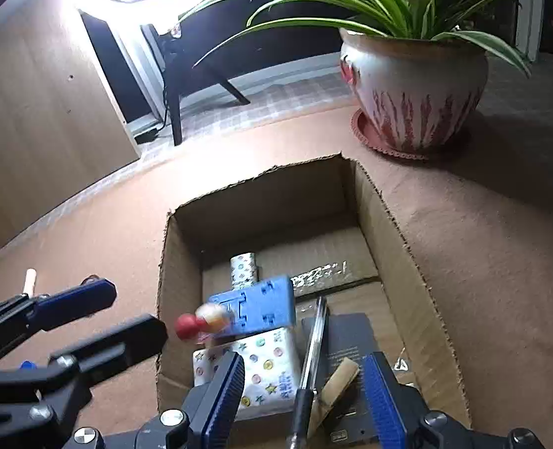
depth of the spot at pixel column 248, row 337 = 21.8 cm
Euclidean the spot at pixel column 301, row 256–the spot at pixel column 120, row 289 = 21.1 cm
farther item, the spot at pixel column 120, row 289 vs the spot at pixel column 301, row 256 = The spot at pixel column 120, row 289
